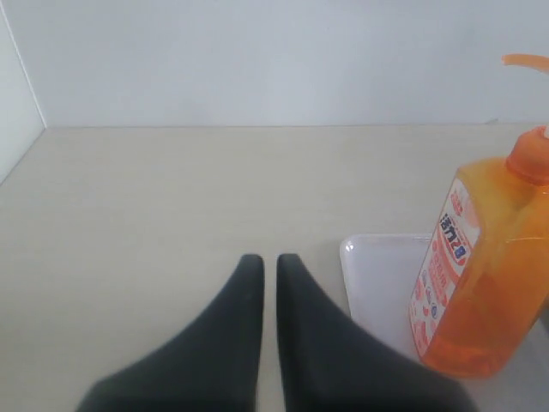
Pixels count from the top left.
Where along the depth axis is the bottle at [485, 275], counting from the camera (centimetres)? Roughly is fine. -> 32 cm
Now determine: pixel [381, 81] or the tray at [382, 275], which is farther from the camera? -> pixel [381, 81]
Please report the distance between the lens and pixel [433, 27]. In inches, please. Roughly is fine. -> 25 in
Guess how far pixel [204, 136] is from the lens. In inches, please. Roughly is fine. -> 29 in
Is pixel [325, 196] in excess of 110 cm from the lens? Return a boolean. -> false
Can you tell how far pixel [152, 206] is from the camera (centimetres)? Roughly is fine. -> 60 cm
